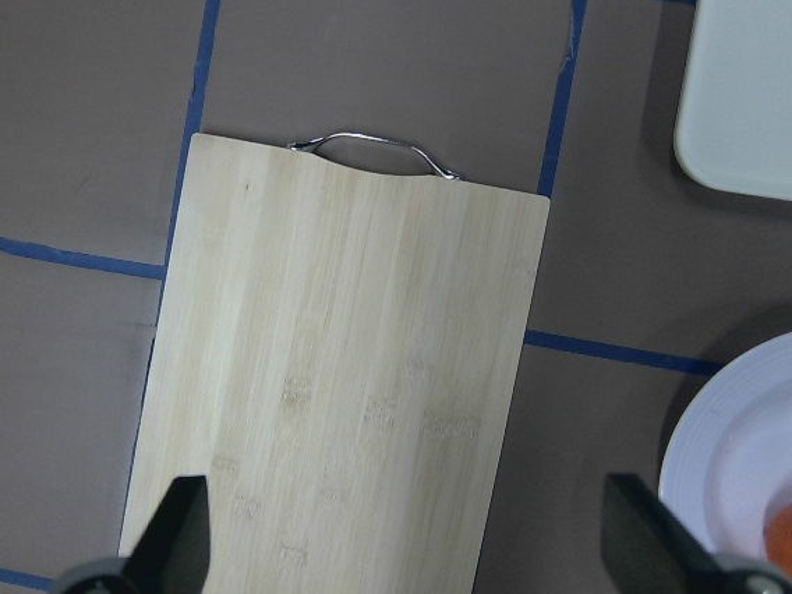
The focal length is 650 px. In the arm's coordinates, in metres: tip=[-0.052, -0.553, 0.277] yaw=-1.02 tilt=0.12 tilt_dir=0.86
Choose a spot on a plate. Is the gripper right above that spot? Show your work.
Plate: at (725, 481)
Spot straight below the gripper: (386, 345)
Error right in the picture ≈ 0.220 m
Error up in the picture ≈ -0.092 m
Picture right, in the arm's axes = (cos(yaw), sin(yaw)) = (cos(-1.02), sin(-1.02)) = (0.523, -0.852)
Picture up, in the arm's axes = (-sin(yaw), cos(yaw)) = (0.852, 0.523)
Move = error right × picture right + error up × picture up = 0.220 × (0.523, -0.852) + (-0.092) × (0.852, 0.523) = (0.037, -0.236) m
New position = tip + move = (-0.052, -0.553) + (0.037, -0.236) = (-0.015, -0.789) m
Length of the move = √(0.037² + (-0.236)²) = 0.239 m
Lined up (within 0.02 m)? 0.239 ≥ 0.02, so no
